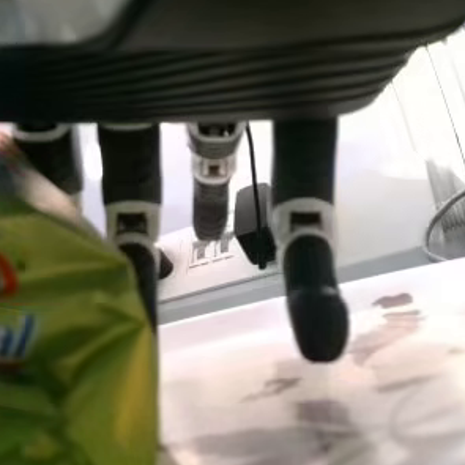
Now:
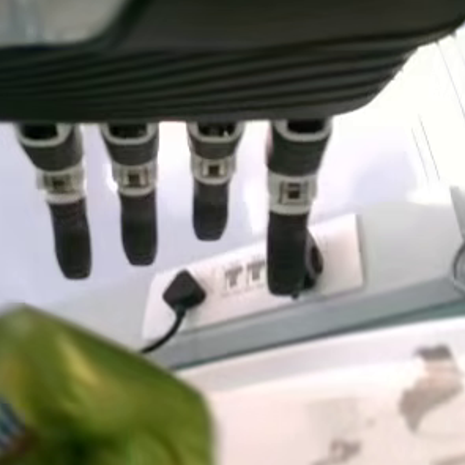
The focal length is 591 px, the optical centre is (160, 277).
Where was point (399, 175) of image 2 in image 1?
[373, 149]
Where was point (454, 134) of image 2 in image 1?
[430, 107]
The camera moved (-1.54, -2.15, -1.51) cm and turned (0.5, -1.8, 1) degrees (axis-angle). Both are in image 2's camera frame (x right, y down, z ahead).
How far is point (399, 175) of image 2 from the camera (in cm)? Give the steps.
Match in image 1: (373, 149)
Lens distortion: too large to triangulate
Depth by eye ≈ 53.6 cm
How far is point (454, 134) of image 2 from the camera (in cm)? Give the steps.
Match in image 1: (430, 107)
Lens distortion: too large to triangulate
Depth by eye ≈ 50.7 cm
